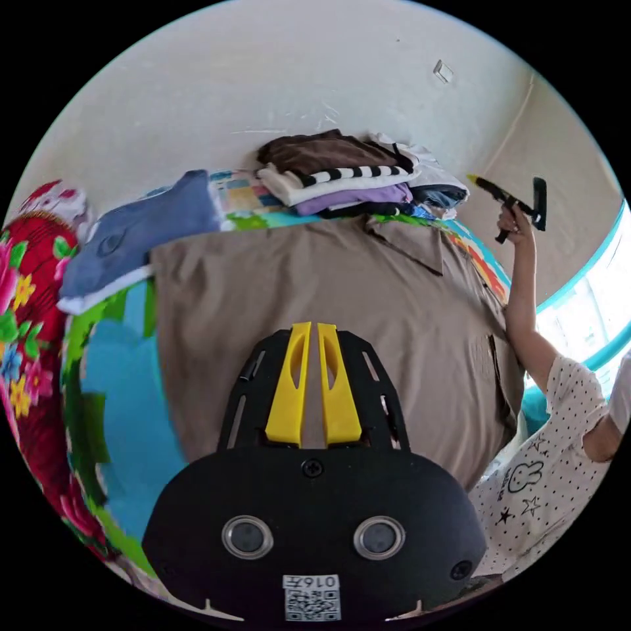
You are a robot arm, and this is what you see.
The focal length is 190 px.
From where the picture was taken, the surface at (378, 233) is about four hundred twenty-nine millimetres away.
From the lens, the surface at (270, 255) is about three hundred thirty millimetres away.
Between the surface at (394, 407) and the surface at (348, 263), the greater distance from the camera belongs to the surface at (348, 263).
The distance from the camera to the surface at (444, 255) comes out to four hundred eighty-one millimetres.
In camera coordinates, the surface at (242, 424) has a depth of sixty-two millimetres.
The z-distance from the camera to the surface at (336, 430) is sixty-two millimetres.
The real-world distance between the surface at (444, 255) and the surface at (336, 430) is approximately six hundred twenty-seven millimetres.
